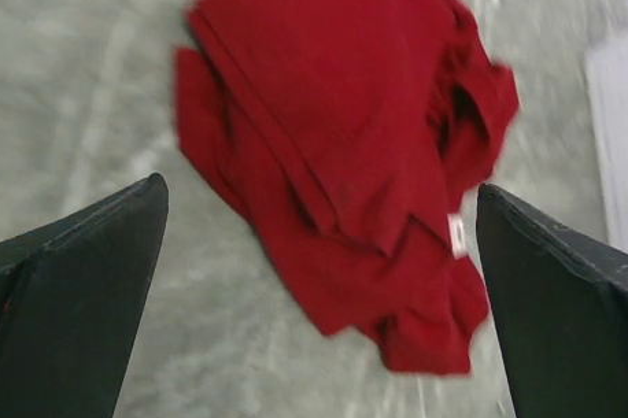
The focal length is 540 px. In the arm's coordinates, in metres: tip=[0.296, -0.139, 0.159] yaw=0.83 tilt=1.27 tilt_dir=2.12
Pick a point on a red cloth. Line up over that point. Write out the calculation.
Red cloth: at (344, 102)
Where the gripper would land: (119, 227)
Offset right in the image ≈ 0.091 m
Offset up in the image ≈ 0.071 m
Image right, in the arm's axes = (cos(yaw), sin(yaw)) = (cos(0.83), sin(0.83)) = (0.675, 0.738)
Image up, in the arm's axes = (-sin(yaw), cos(yaw)) = (-0.738, 0.675)
Move = offset right * image right + offset up * image up = 0.091 * (0.675, 0.738) + 0.071 * (-0.738, 0.675) = (0.009, 0.115) m
Goal = tip + move = (0.296, -0.139) + (0.009, 0.115) = (0.305, -0.024) m
Length of the move = sqrt(0.009^2 + 0.115^2) = 0.115 m
Lined up before the move (within 0.02 m)? 0.115 >= 0.02, so no
